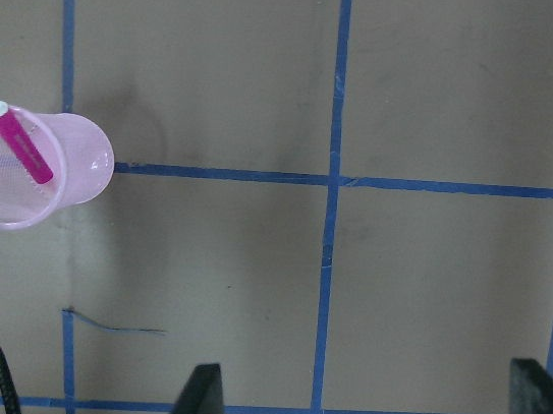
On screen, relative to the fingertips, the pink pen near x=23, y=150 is higher.
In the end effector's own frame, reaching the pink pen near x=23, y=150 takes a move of 24 cm left, 7 cm up and 20 cm forward.
